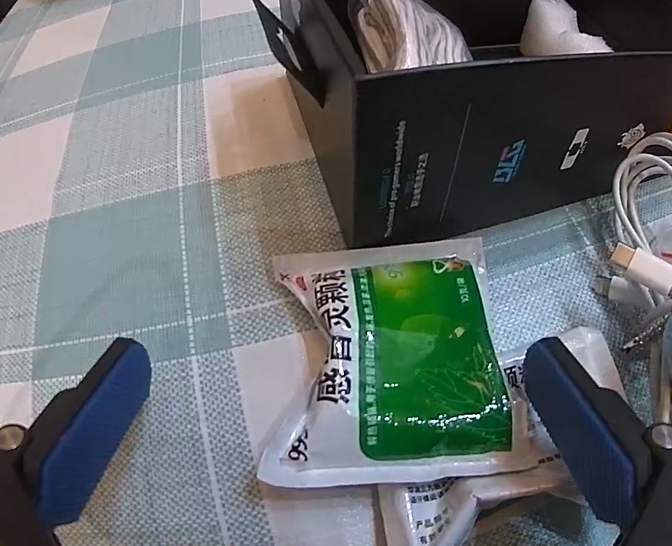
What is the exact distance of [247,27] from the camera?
23.9 cm

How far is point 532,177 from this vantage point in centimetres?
13.8

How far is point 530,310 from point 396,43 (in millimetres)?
109

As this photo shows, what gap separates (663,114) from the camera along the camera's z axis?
0.423ft

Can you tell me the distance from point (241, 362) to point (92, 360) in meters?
0.05

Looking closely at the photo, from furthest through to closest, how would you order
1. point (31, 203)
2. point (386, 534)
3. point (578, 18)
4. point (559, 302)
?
point (578, 18) > point (31, 203) > point (559, 302) > point (386, 534)

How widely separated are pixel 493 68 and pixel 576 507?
4.97 inches

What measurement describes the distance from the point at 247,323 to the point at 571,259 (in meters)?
0.12

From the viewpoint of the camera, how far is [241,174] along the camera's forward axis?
0.573 feet

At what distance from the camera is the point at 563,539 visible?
0.333 ft

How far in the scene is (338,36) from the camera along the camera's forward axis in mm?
101

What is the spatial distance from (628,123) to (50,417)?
189 mm

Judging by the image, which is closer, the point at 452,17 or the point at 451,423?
the point at 451,423

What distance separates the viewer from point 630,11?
160mm

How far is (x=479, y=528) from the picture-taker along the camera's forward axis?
4.19 inches

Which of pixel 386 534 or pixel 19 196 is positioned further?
pixel 19 196

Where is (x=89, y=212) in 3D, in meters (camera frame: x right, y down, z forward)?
(-0.103, -0.022, 0.166)

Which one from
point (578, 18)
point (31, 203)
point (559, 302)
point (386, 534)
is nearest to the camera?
point (386, 534)

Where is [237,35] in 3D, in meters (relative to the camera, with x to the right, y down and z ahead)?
(-0.060, -0.140, 0.234)

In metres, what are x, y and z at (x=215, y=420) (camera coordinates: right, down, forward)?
(-0.035, 0.045, 0.125)

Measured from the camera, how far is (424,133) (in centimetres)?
10.8

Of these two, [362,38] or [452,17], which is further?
[452,17]
